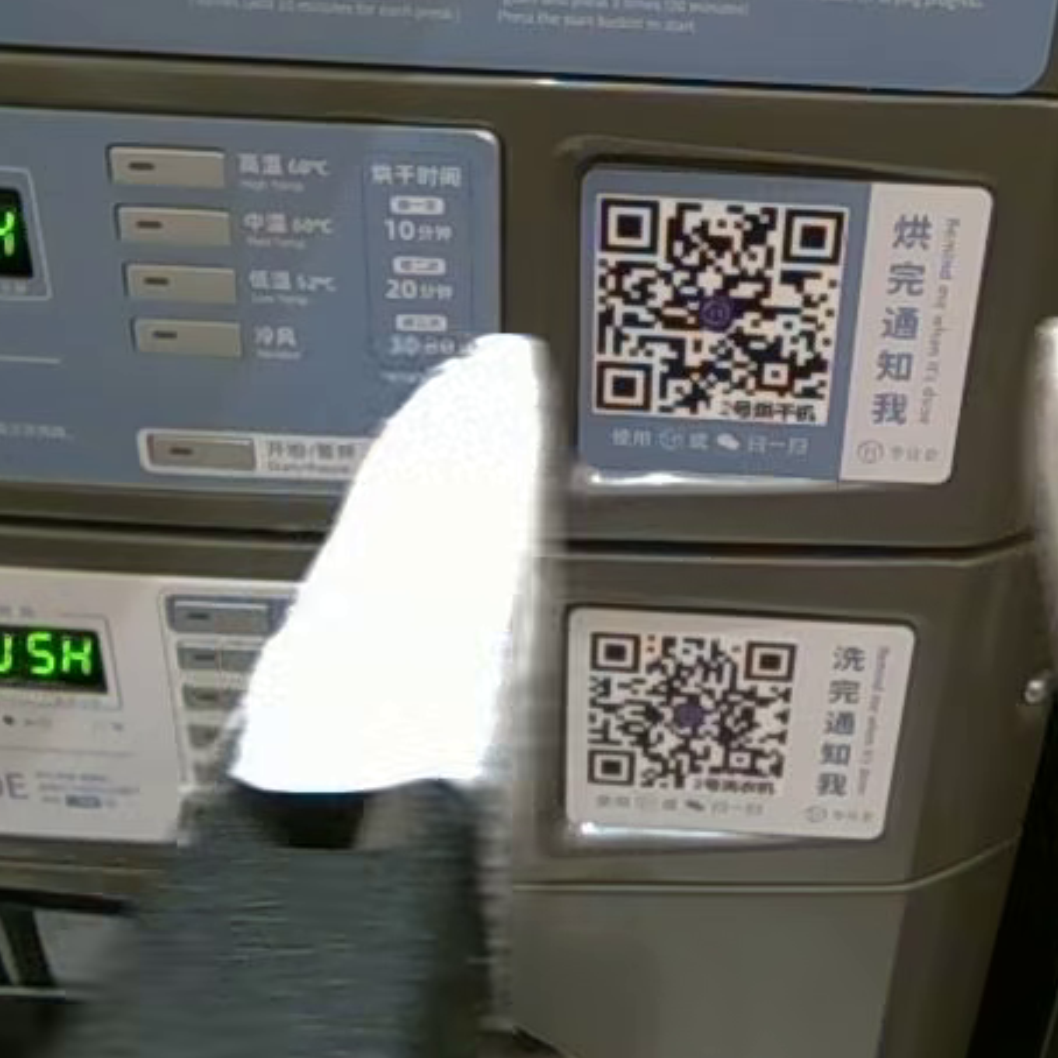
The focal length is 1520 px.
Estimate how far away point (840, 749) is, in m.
0.458
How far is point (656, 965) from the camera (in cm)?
50.7
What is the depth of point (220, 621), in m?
0.427
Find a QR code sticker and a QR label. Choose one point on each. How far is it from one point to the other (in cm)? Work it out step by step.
QR code sticker: at (718, 271), depth: about 37.5 cm
QR label: at (728, 709), depth: about 45.0 cm
Gap in the image plane: about 12.2 cm
Depth gap = 45.0 - 37.5 = 7.5 cm
Total distance = sqrt(gap in the image plane^2 + depth gap^2) = sqrt(12.2^2 + 7.5^2) = 14.3 cm
